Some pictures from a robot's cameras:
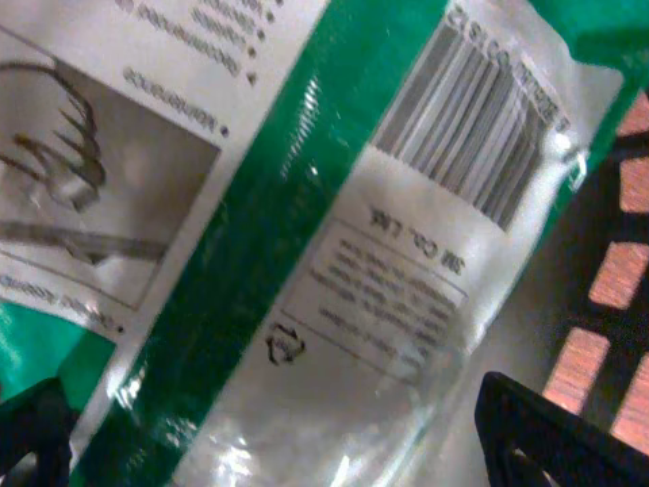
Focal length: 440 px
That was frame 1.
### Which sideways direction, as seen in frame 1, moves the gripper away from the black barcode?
Left

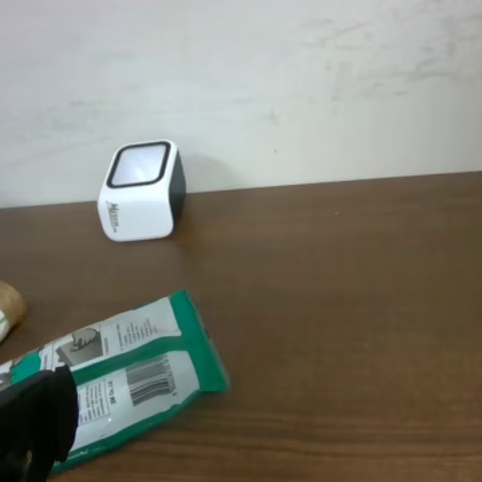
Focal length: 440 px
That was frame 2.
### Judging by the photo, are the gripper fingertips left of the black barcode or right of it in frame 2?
Right

